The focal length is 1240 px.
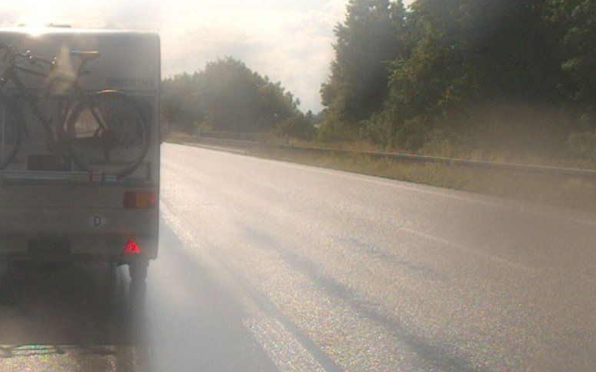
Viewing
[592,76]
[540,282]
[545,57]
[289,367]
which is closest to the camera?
[289,367]

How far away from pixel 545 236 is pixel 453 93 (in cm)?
3604

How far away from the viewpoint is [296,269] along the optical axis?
13.7m

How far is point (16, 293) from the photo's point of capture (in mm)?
10965

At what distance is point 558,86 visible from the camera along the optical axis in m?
40.0

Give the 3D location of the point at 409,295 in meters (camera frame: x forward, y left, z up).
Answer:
(11.84, -1.03, -0.97)

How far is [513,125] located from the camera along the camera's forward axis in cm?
4153

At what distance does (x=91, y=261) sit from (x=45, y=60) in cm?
187

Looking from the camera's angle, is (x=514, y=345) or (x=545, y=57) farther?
(x=545, y=57)

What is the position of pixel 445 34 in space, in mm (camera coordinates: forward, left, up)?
(43876, -5088, 5061)

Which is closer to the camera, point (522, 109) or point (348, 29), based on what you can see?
point (522, 109)

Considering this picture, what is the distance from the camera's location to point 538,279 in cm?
1342

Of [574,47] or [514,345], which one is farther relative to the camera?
[574,47]

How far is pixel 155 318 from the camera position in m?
10.5

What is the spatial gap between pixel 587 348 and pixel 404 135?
1723 inches

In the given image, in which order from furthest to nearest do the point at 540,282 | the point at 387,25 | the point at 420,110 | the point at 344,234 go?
1. the point at 387,25
2. the point at 420,110
3. the point at 344,234
4. the point at 540,282

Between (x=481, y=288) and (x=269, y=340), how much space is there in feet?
13.2

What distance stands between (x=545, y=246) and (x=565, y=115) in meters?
22.1

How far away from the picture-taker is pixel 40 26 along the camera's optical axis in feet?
36.6

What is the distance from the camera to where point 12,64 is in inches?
402

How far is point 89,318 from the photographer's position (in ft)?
33.3

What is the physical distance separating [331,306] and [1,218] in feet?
9.61

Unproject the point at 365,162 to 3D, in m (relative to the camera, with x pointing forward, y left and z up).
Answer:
(48.56, -2.55, 0.87)
